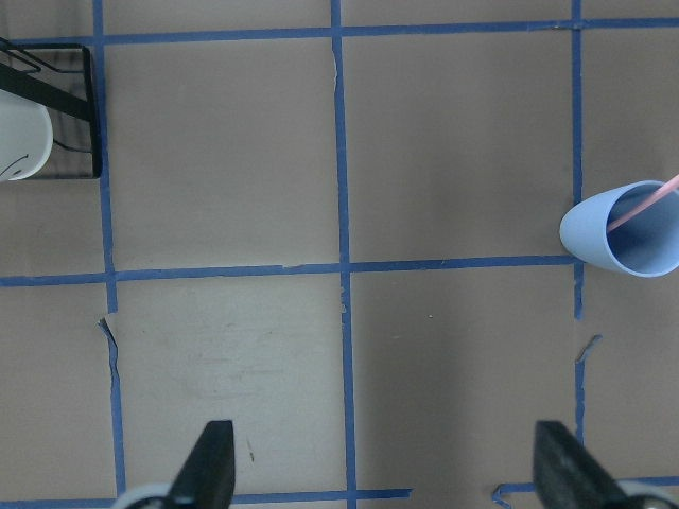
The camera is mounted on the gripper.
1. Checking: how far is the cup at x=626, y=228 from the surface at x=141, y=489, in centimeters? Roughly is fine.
56 centimeters
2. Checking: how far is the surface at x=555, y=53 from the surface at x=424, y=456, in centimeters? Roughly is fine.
43 centimeters
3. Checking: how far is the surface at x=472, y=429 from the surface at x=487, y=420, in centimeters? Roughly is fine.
2 centimeters
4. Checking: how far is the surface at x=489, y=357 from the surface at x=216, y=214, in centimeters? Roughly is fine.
32 centimeters
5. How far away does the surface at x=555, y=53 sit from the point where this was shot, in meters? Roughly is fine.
0.50 meters
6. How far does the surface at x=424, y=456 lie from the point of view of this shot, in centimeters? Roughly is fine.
51 centimeters
